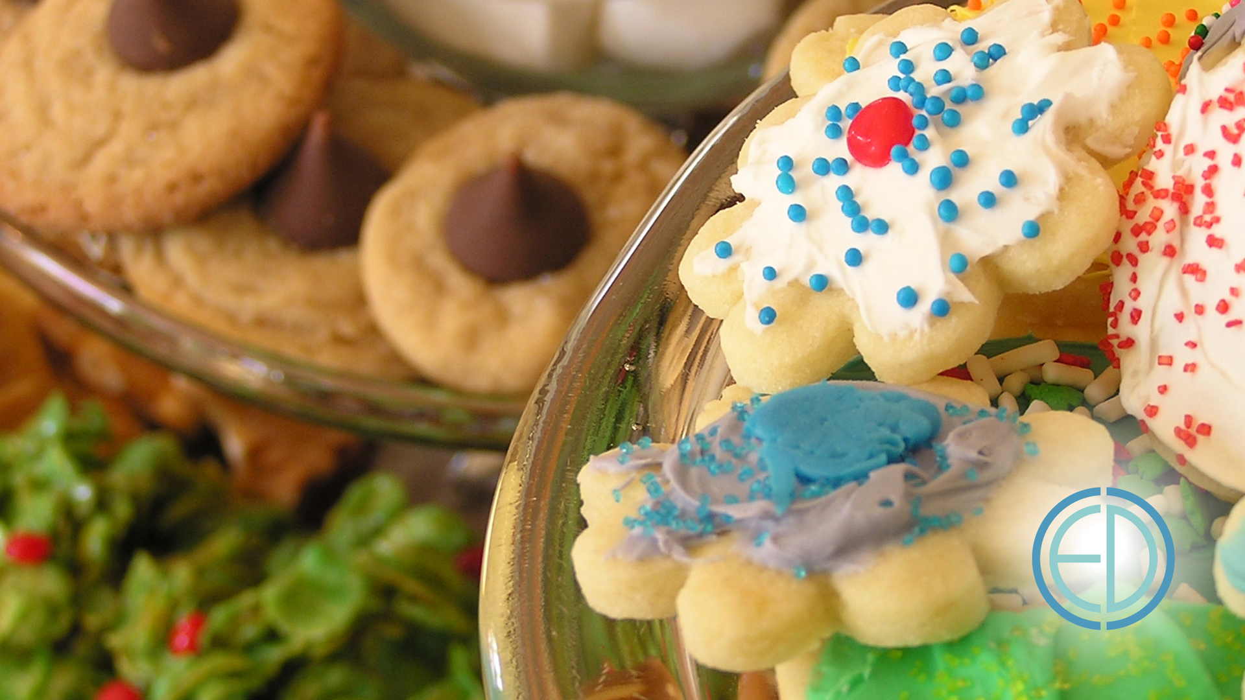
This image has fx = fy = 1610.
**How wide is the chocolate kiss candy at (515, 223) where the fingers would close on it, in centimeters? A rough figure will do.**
~2 cm

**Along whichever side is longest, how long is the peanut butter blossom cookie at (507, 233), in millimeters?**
~53 mm

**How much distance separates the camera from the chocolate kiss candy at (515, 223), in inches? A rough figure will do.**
~10 in

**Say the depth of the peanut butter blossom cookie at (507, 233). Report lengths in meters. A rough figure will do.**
~0.25 m

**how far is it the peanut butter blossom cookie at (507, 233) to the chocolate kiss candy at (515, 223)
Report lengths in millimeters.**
~3 mm

